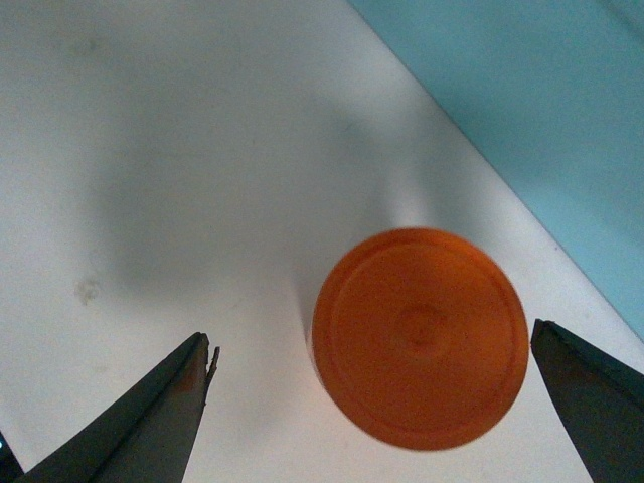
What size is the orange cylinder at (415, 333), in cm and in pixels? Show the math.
Physical size ≈ 4.5 cm
Edges: (350, 252), (491, 428)
Apparent size = sqrt((491 - 350)^2 + (428 - 252)^2) = 226 px
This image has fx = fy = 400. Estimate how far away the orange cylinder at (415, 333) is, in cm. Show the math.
Depth = focal length * physical size / apparent size = 400 * 4.5 / 226 = 8.0 cm
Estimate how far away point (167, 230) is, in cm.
16.6
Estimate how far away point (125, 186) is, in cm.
16.8
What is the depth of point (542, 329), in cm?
9.6
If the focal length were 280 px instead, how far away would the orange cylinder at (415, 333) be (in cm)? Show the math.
Depth = focal length * physical size / apparent size = 280 * 4.5 / 226 = 5.6 cm
